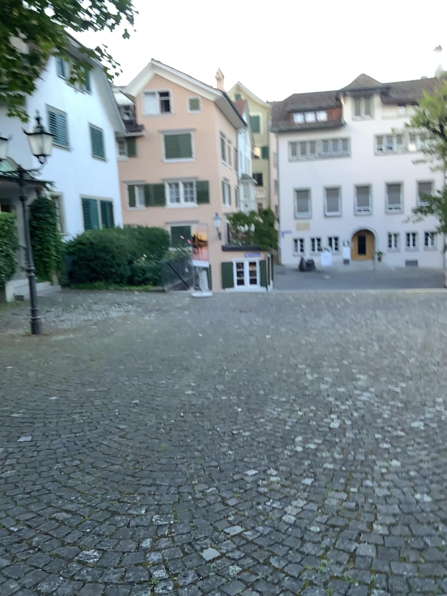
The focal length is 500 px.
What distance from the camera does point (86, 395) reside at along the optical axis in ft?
16.0

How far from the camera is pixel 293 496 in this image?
276 cm

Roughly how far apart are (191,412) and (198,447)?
807 millimetres

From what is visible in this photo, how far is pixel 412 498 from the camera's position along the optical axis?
107 inches

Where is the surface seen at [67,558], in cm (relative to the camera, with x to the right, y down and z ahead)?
(-70, 121, 226)

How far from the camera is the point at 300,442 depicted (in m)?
3.56

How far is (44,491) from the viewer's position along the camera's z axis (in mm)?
2924

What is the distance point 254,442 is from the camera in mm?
3592

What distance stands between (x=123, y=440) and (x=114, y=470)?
0.53 metres

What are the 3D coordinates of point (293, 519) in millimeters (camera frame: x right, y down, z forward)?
(358, 1149, 2516)

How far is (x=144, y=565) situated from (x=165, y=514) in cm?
43

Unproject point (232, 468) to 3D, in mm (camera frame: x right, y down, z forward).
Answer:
(66, 1125, 3178)

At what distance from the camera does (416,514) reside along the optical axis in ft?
8.38

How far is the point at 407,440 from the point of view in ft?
11.7

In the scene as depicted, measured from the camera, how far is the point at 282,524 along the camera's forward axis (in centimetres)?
248
